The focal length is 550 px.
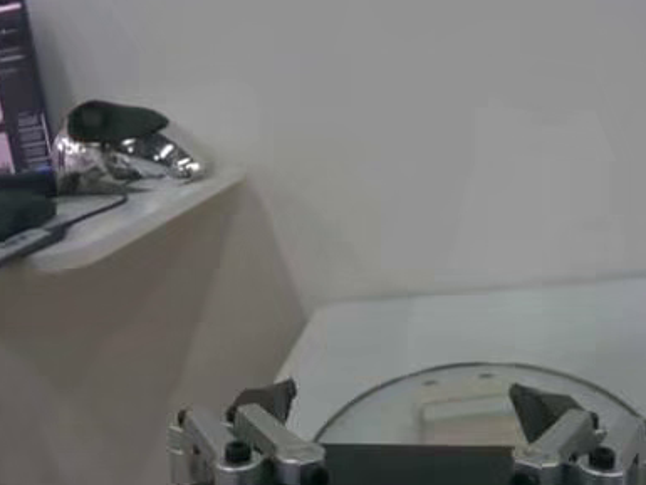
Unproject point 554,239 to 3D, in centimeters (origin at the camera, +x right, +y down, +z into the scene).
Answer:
(29.7, -0.5, 67.8)

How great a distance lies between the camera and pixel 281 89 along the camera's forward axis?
70.2 centimetres

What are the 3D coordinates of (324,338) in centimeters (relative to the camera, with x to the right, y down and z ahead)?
(0.4, 11.7, 67.5)

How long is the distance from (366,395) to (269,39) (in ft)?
1.43

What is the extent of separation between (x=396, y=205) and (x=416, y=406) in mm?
354

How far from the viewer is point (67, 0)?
73.0 cm

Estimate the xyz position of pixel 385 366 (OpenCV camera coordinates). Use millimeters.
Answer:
(67, 132, 582)

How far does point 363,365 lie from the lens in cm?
59.5

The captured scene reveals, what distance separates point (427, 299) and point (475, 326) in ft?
0.35

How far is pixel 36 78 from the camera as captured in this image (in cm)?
73.9

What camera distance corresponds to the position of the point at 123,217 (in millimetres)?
541

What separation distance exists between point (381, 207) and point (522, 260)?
7.76 inches

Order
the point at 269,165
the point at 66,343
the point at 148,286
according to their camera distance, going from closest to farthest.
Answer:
the point at 269,165
the point at 148,286
the point at 66,343

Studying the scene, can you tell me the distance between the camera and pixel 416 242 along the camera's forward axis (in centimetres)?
72.4

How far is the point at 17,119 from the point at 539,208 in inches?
26.62

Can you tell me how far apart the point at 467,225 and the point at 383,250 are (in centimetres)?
11.6

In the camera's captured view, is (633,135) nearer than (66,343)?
Yes

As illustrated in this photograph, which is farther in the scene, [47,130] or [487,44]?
[47,130]

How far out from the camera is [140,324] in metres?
0.86

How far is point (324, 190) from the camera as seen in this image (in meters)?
0.73

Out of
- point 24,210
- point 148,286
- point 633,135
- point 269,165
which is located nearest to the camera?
point 24,210

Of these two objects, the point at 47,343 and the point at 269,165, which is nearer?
the point at 269,165

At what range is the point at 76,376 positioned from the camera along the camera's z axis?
91.7cm
